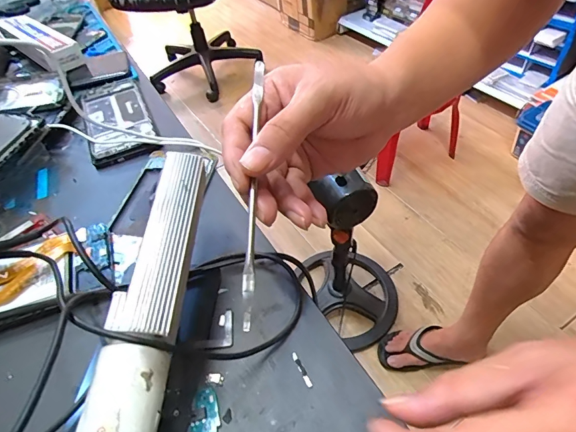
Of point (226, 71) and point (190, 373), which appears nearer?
point (190, 373)

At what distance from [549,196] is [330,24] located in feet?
6.267

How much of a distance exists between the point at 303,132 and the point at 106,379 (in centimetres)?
16.9

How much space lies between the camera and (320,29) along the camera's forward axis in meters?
2.158

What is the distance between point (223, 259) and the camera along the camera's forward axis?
0.964ft

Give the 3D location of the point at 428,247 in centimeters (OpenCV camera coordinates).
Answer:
(44.4, 9.8, 121.4)

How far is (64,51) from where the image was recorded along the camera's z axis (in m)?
0.504

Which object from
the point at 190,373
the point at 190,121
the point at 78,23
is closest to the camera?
the point at 190,373

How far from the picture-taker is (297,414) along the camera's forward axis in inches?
8.97

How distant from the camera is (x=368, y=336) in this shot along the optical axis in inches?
40.39

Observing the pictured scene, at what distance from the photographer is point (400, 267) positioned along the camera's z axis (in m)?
1.183

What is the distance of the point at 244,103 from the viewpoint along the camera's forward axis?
0.813ft

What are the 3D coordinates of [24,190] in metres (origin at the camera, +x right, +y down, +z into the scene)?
(-0.269, -0.026, 0.390)

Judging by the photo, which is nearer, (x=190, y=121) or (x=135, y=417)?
(x=135, y=417)

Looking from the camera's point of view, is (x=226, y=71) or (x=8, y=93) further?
(x=226, y=71)

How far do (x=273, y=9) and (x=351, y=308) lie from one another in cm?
217.1

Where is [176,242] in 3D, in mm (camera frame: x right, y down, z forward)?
(-69, 16, 237)

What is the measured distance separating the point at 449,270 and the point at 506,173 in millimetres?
519

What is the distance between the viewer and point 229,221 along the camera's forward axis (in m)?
0.341

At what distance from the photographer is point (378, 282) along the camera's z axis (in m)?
1.132

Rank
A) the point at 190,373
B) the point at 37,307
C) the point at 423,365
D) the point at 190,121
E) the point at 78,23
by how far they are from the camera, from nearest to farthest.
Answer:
the point at 190,373, the point at 37,307, the point at 78,23, the point at 423,365, the point at 190,121

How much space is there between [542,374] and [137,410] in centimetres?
18.2

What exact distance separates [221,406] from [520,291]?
2.403 ft
